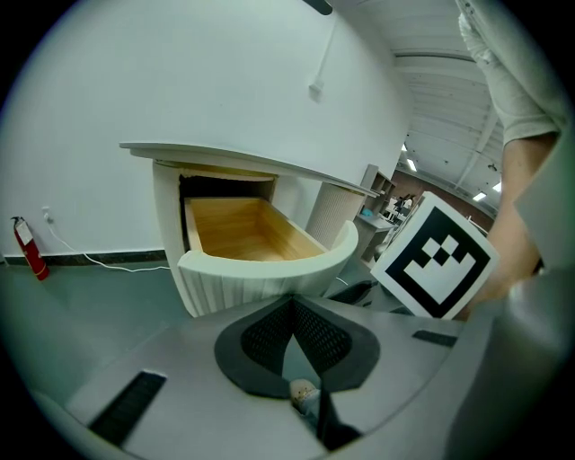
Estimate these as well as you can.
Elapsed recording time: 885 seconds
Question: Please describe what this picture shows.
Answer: A wide-angle view past a dark gripper shows a white piece of furniture with an open drawer against a white wall, with a red fire extinguisher to the left and a person's arm beside a black-and-white marker to the right.

Question: What's the depth to the drawer @ (256, 236)? Answer in cm. Round it.
Answer: Approximately 41 cm

Question: I want to know how far the surface at (336, 284) is from the camera. Answer in cm. Round it.
Answer: Approximately 112 cm

Question: Is the surface at (340, 171) nearer the camera than the surface at (293, 305) is?
Answer: No

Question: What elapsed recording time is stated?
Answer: 885 seconds

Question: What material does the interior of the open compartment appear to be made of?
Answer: Light-coloured wood

Question: Need the closer of the surface at (353, 142) and the surface at (359, 210) to the camera.
Answer: The surface at (353, 142)

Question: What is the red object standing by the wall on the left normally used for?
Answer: Putting out fires

